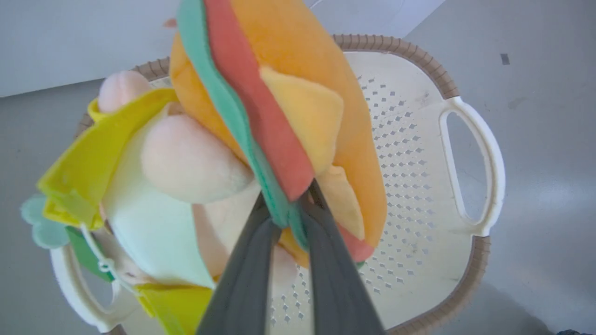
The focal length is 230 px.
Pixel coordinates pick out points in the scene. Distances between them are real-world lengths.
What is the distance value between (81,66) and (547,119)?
714 mm

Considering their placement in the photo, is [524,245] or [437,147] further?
[524,245]

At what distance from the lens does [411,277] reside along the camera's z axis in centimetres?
21.3

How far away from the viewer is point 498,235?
13.72 inches

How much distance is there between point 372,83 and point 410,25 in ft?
0.421

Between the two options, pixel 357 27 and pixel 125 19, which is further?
pixel 357 27

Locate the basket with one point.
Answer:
(419, 154)

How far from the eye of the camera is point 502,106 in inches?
14.58

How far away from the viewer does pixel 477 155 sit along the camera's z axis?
0.357 m

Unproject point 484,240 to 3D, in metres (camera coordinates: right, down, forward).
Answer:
(0.153, 0.063, 0.177)

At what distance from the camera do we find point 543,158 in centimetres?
36.7

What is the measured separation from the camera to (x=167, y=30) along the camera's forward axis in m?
0.222

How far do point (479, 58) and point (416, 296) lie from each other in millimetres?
403

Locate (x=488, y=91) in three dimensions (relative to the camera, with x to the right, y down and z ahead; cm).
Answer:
(32.7, -12.0, 37.0)

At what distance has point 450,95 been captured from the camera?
190mm

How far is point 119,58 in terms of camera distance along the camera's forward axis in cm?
25.7

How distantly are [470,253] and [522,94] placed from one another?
0.374 m

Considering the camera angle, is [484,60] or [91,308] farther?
[484,60]

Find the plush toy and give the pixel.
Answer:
(279, 107)
